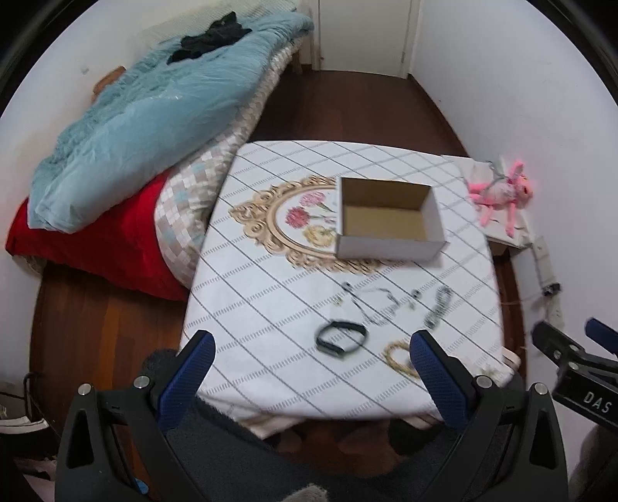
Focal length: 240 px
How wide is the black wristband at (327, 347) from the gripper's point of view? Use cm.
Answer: 7.2 centimetres.
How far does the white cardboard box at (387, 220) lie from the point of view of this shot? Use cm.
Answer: 42.1 centimetres.
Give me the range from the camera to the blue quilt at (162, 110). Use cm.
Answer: 37.6 centimetres.
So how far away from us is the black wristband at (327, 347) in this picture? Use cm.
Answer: 31.1 centimetres.
